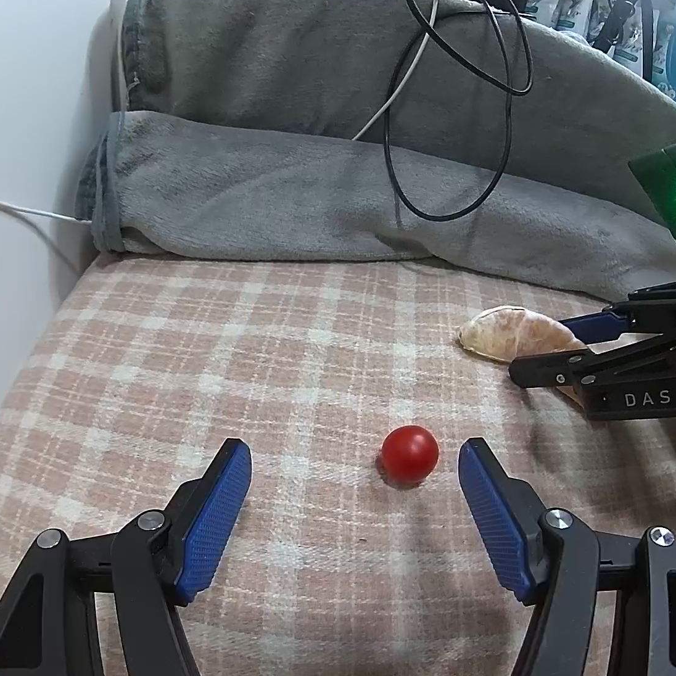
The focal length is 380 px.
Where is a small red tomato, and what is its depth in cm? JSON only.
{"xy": [409, 454], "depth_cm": 15.3}
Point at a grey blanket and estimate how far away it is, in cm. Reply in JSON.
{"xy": [251, 76], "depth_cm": 21.6}
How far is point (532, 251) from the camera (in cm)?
26.1
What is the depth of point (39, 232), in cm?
17.9
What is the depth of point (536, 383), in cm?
19.6
